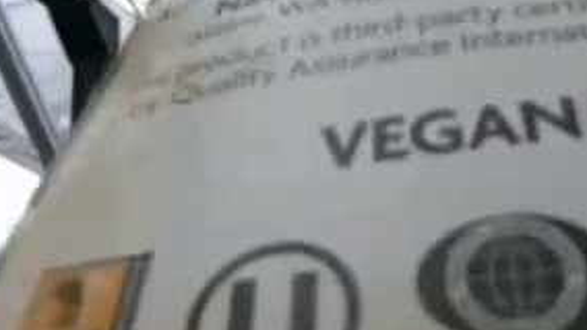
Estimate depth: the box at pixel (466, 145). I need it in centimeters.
around 6.2 centimeters
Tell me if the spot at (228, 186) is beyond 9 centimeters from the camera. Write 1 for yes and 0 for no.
0
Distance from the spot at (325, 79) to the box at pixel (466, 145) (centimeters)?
around 1.9 centimeters
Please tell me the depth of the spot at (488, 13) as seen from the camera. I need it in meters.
around 0.075 meters
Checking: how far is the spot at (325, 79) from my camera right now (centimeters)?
around 7.4 centimeters
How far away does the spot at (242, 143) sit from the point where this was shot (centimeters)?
around 7.1 centimeters
